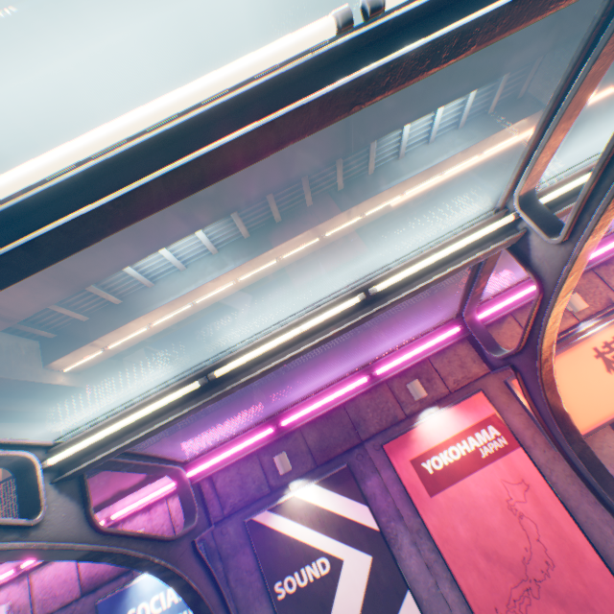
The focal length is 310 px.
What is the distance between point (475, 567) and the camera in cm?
610

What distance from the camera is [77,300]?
1408 centimetres

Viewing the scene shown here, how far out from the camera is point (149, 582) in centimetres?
677

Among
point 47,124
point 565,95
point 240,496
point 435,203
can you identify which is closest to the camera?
point 565,95

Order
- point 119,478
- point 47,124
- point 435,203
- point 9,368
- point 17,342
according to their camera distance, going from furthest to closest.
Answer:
point 435,203
point 17,342
point 9,368
point 47,124
point 119,478

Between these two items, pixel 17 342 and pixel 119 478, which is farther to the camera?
pixel 17 342

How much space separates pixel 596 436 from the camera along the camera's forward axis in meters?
6.70

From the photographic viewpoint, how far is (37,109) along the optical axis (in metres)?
8.02

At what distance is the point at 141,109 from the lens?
4.61 feet

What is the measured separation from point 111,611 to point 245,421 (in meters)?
4.71

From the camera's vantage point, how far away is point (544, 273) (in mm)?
4219

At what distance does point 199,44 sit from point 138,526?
1253 cm

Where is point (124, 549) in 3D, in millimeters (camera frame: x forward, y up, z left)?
(4262, -3363, 2537)

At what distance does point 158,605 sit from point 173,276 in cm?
1218

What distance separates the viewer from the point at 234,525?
23.1ft

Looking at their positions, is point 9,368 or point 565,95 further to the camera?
point 9,368

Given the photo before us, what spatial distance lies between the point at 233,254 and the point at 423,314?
1009cm

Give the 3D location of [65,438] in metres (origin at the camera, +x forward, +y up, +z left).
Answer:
(30.02, -12.90, 23.59)

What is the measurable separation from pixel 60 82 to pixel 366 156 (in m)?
11.7

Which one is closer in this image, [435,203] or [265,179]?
[265,179]

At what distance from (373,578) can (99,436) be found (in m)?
6.07

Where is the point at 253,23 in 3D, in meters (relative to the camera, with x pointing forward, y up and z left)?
(8.59, 7.94, 1.49)

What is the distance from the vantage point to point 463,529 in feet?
20.8
